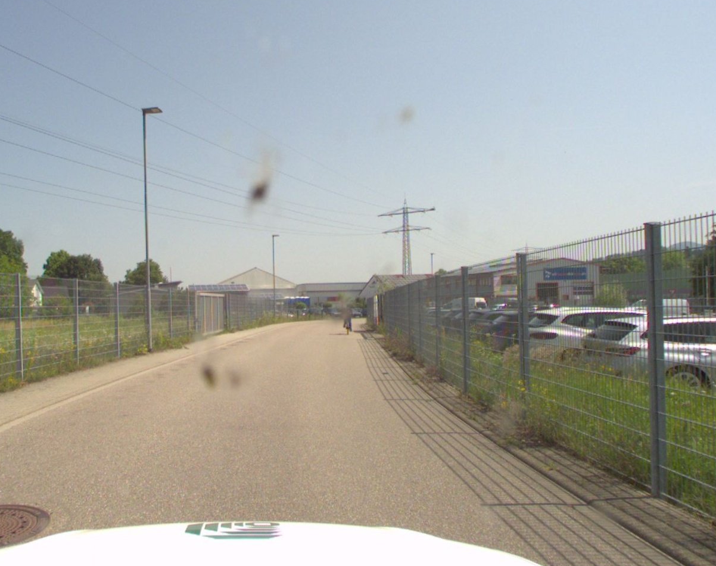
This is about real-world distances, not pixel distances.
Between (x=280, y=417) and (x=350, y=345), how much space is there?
14028 millimetres

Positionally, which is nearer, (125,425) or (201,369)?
(125,425)

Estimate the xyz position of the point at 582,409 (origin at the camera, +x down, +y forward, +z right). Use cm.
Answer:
(144, 732, 244)

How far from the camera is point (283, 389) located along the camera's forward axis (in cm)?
1020

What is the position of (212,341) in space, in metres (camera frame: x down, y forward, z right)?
(2.36, 23.01, -6.04)

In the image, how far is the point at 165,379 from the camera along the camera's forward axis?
36.8ft

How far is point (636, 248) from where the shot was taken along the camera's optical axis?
17.4 feet

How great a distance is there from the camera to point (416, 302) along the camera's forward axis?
15693 mm

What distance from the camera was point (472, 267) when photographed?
9.53 metres

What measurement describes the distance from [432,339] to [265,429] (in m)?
6.75

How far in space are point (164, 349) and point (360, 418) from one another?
38.5 feet

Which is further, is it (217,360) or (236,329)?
(236,329)

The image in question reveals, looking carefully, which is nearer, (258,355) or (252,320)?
(258,355)

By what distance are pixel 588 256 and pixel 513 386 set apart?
2174mm

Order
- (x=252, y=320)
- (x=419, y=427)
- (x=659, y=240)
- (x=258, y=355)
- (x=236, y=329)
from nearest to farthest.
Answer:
1. (x=659, y=240)
2. (x=419, y=427)
3. (x=258, y=355)
4. (x=236, y=329)
5. (x=252, y=320)

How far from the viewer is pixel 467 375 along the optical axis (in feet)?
32.7

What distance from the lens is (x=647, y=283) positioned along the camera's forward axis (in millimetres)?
5121

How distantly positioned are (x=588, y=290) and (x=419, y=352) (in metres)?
9.28

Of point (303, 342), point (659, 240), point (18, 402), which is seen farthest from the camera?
point (303, 342)

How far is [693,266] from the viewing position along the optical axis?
462 cm

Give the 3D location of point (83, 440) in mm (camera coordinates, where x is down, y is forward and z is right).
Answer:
(1769, 5982, -3090)

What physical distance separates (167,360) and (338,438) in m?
9.39

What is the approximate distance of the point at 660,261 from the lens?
502 centimetres
